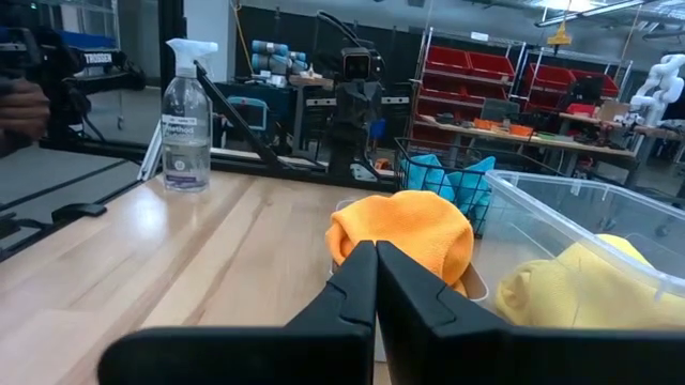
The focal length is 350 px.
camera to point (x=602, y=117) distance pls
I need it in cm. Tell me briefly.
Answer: The distance between the lens and point (x=602, y=117) is 340cm.
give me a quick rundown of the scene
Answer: A light wood table has a clear spray bottle toward the left and an orange cloth in front of the black gripper. A black wire basket with blue cloths and a clear plastic bin with a yellow cloth are on the right. Behind it is a workshop area with desks, shelves of red bins and a white robot arm.
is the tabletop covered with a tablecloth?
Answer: No, the wood surface is bare.
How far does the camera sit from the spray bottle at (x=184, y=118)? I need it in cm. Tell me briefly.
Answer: The spray bottle at (x=184, y=118) is at a depth of 57cm.
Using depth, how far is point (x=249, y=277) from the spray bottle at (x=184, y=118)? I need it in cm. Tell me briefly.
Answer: The segment joining point (x=249, y=277) and the spray bottle at (x=184, y=118) has a length of 32cm.
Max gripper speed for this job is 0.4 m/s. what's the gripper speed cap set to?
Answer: 0.4 m/s
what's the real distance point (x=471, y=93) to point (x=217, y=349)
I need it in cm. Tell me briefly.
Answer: Point (x=471, y=93) and point (x=217, y=349) sit about 453cm from each other.
